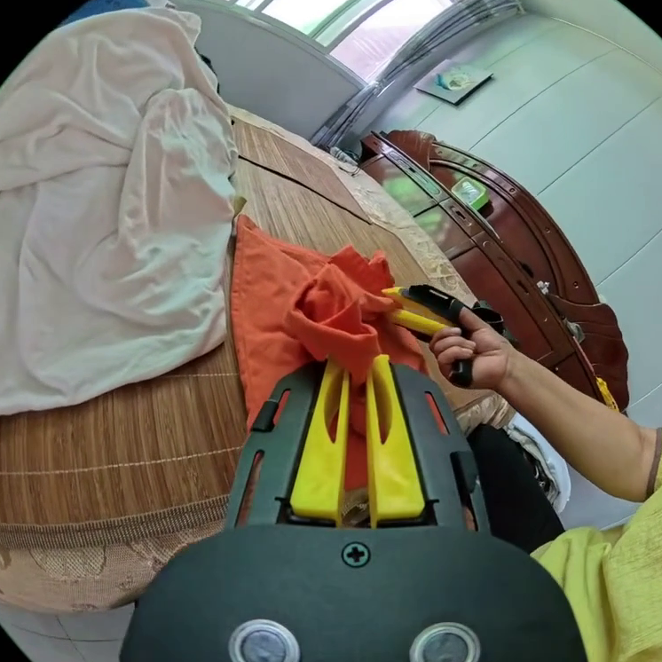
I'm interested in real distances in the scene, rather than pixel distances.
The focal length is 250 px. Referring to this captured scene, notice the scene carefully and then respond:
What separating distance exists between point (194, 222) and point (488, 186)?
1533 mm

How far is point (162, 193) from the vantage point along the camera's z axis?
8.22 inches

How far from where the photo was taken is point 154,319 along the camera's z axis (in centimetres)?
18.7

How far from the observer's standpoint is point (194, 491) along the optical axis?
13.8 centimetres

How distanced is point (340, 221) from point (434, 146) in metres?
1.39

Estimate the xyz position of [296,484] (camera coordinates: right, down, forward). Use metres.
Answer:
(-0.011, 0.044, 0.063)

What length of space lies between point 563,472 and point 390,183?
1.70m

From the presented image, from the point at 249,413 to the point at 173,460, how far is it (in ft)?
0.23

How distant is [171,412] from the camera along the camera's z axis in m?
0.17

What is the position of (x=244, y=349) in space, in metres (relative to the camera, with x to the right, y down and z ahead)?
(-0.081, 0.016, 0.227)

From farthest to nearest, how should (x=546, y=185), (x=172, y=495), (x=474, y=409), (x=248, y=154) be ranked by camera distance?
(x=546, y=185)
(x=248, y=154)
(x=474, y=409)
(x=172, y=495)

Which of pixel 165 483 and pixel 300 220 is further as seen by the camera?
pixel 300 220

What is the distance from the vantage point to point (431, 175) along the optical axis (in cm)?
126.1

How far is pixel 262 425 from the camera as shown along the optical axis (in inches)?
3.22

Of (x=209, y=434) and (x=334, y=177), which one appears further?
(x=334, y=177)

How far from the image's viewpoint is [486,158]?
117.1 centimetres

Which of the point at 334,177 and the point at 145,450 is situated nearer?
the point at 145,450

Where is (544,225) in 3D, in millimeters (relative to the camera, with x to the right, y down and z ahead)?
(1050, -572, 919)

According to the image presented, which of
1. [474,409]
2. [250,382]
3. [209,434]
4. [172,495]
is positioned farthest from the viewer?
[474,409]

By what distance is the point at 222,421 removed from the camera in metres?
0.19

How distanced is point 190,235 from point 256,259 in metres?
0.09

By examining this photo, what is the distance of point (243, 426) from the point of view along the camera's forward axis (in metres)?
0.19

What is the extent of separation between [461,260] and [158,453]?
4.042ft
